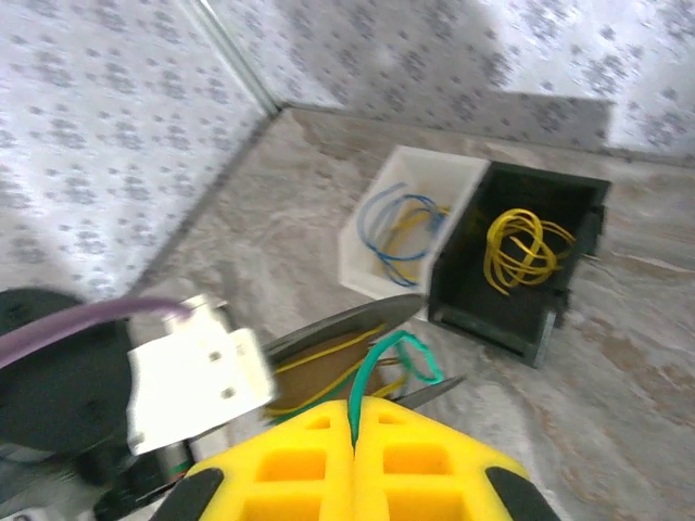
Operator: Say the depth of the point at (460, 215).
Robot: 17 in
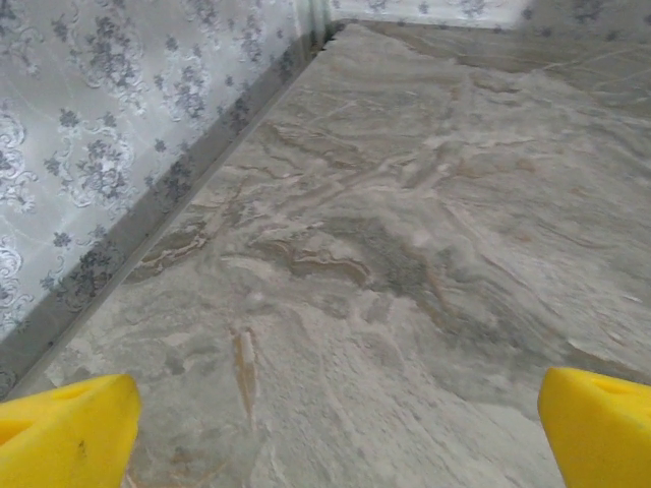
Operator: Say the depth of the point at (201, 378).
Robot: 9 in
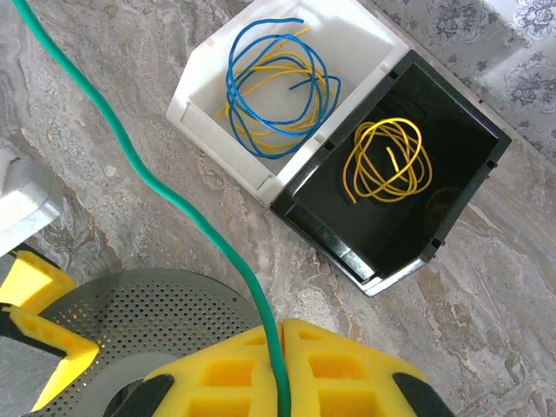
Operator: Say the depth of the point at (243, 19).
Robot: 11 in
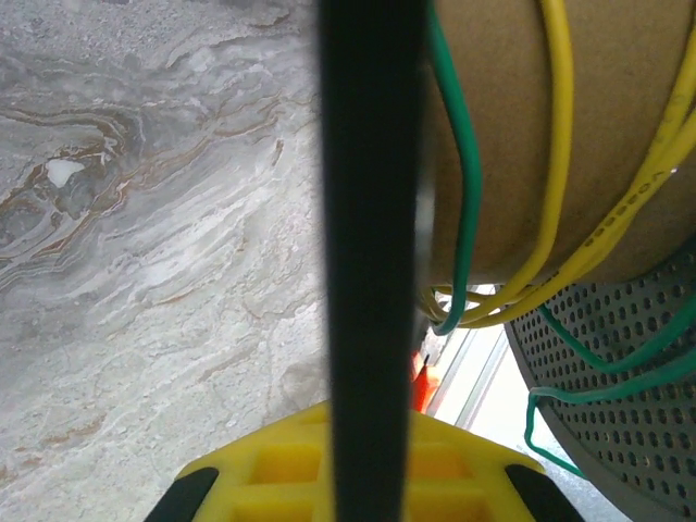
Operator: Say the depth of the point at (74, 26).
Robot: 12 in
